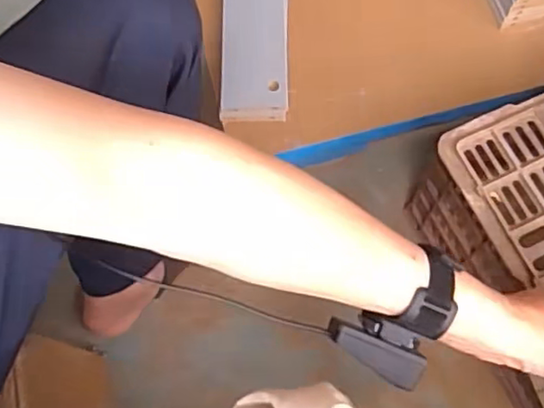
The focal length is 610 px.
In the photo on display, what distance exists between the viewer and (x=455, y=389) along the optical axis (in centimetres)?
76.7

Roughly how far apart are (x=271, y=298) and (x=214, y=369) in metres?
0.115

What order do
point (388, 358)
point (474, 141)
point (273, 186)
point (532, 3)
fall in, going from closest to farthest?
point (273, 186) → point (388, 358) → point (474, 141) → point (532, 3)

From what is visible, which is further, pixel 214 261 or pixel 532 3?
pixel 532 3

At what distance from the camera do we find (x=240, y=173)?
345mm

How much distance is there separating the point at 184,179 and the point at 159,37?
14.9 cm

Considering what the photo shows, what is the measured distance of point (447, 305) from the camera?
1.346 feet

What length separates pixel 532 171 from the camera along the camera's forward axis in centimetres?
62.1

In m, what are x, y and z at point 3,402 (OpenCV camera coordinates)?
(-0.228, 0.168, 0.554)

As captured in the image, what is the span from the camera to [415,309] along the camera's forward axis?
1.331 ft

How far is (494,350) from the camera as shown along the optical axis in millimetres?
433

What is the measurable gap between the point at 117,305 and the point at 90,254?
9.5 centimetres

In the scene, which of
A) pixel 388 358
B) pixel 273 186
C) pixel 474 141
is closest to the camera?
pixel 273 186

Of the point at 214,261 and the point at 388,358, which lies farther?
the point at 388,358

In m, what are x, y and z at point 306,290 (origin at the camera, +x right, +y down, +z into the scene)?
(0.023, 0.055, 0.401)

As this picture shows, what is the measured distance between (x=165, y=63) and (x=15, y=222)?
185 millimetres

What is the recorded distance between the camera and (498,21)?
770 millimetres

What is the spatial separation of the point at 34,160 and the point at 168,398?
56.8 centimetres

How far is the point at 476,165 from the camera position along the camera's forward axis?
24.96 inches

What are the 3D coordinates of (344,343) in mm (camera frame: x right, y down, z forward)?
(51, 96, 432)

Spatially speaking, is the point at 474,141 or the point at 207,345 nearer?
the point at 474,141

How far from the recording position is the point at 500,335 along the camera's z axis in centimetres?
42.5

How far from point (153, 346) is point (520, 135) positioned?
522 mm
